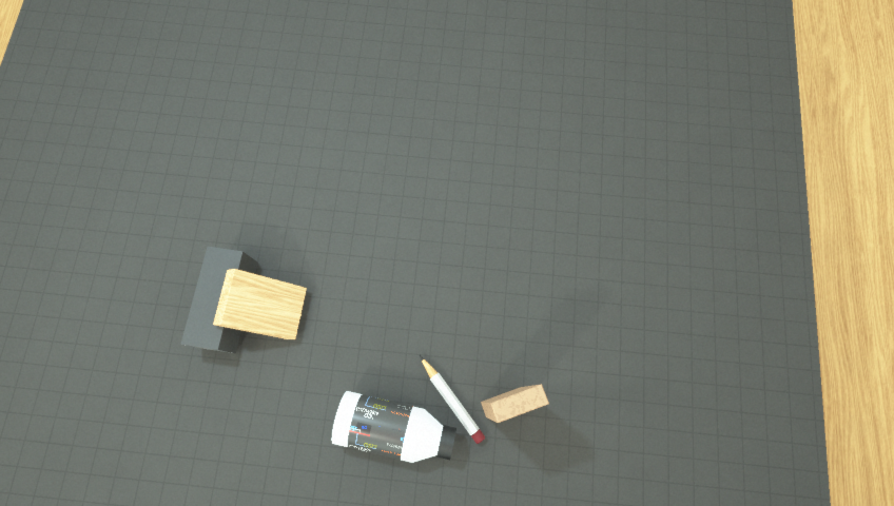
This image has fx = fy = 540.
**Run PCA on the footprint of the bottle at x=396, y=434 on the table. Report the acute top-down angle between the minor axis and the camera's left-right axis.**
~78°.

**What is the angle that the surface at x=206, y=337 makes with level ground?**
~0°.

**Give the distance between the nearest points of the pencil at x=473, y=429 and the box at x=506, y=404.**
~1.2 centimetres.

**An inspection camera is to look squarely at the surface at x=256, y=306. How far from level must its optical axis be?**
~47°.

